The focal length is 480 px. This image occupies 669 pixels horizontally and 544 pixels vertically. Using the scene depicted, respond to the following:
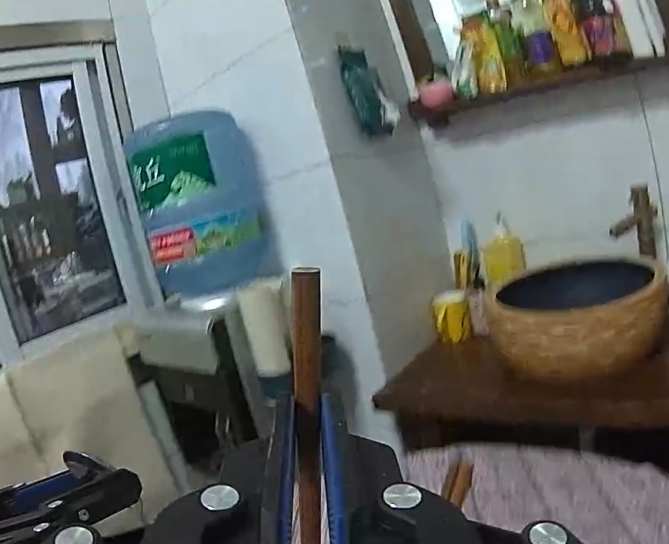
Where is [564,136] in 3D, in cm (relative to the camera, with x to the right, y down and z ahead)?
(54.7, -32.0, 99.7)

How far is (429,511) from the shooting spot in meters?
0.074

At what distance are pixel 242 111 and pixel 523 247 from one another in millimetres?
762

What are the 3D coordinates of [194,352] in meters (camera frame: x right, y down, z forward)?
(-0.278, 0.160, 0.906)

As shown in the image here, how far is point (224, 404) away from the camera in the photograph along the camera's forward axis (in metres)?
0.920

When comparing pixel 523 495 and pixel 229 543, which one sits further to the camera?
pixel 523 495

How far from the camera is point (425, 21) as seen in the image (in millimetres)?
1114

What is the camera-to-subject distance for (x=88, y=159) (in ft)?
3.548

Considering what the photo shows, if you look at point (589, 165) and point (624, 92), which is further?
point (589, 165)

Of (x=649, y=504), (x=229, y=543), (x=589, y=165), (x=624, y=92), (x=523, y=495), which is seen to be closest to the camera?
(x=229, y=543)

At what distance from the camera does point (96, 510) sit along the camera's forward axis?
172 mm

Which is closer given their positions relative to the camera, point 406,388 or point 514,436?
point 514,436

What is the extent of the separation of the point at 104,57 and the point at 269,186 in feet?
1.973

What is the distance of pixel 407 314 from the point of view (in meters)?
1.091

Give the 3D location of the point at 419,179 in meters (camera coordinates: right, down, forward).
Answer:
(0.221, -0.237, 1.196)

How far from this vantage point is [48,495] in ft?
0.654

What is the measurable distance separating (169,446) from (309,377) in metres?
1.154

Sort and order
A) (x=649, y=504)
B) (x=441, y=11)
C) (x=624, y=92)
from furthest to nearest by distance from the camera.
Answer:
(x=441, y=11) → (x=624, y=92) → (x=649, y=504)

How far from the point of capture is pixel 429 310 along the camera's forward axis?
1.165 m

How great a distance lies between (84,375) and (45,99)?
0.709 metres

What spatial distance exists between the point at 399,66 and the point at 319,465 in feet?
4.069

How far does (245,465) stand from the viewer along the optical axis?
0.089 metres

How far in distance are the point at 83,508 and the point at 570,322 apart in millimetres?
719
